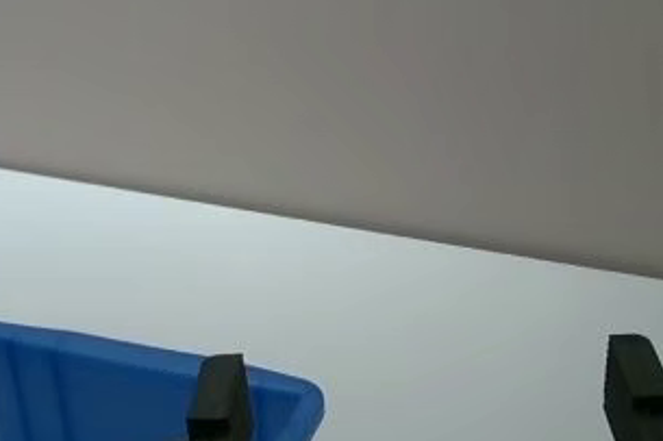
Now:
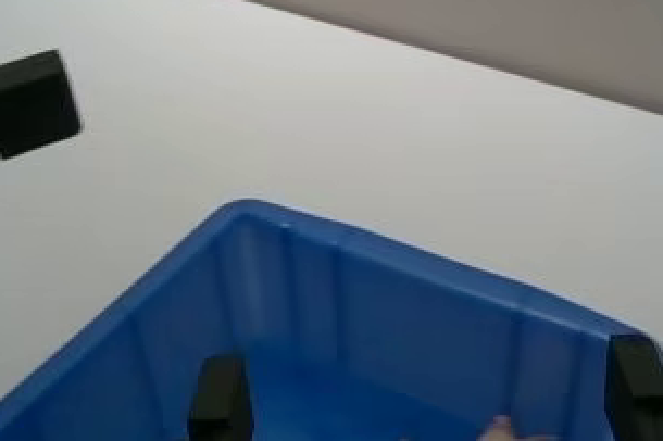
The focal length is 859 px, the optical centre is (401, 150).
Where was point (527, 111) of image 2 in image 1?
[256, 240]
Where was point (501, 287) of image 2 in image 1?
[195, 363]
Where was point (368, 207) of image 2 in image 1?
[108, 334]
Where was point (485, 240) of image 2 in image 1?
[213, 348]
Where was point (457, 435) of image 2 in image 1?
out of view
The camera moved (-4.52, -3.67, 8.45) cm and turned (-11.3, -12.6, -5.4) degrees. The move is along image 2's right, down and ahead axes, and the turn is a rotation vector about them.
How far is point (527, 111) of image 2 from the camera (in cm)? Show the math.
Match in image 1: (256, 240)
Lens distortion: small
With the camera's turn undone = (256, 240) rotated by (11.3, 12.6, 5.4) degrees = (447, 65)
Disparity in x = 447 − 527 = -80 px
Pixels from centre = 447 − 401 = 46 px
Depth = (focal length × move right − pixels from centre × move ahead) ÷ disparity = (859 × (-4.52) − 46 × 8.45) ÷ (-80) = (-3882.68 − 388.7) ÷ (-80) = -4271.38 ÷ (-80) = 53.4 cm
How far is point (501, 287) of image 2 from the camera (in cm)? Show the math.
Match in image 1: (195, 363)
Lens distortion: small
With the camera's turn undone = (195, 363) rotated by (11.3, 12.6, 5.4) degrees = (381, 175)
Disparity in x = 381 − 501 = -120 px
Pixels from centre = 381 − 401 = -20 px
Depth = (focal length × move right − pixels from centre × move ahead) ÷ disparity = (859 × (-4.52) − (-20) × 8.45) ÷ (-120) = (-3882.68 − (-169)) ÷ (-120) = -3713.68 ÷ (-120) = 30.9 cm
